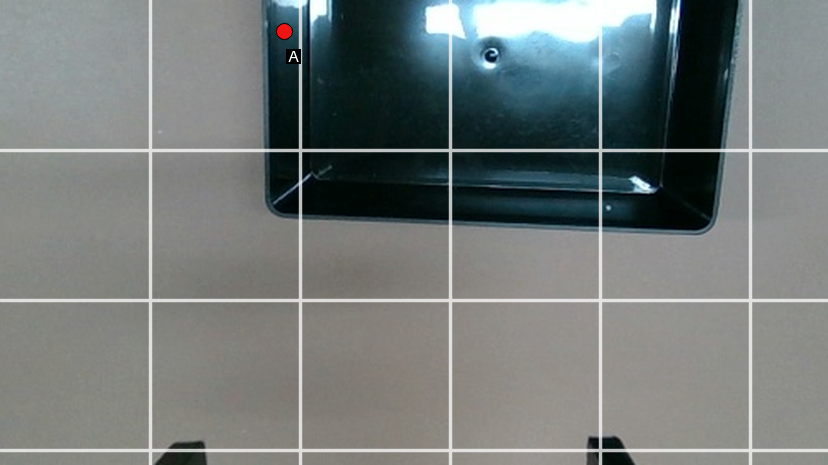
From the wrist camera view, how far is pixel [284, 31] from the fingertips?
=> ~399 millimetres
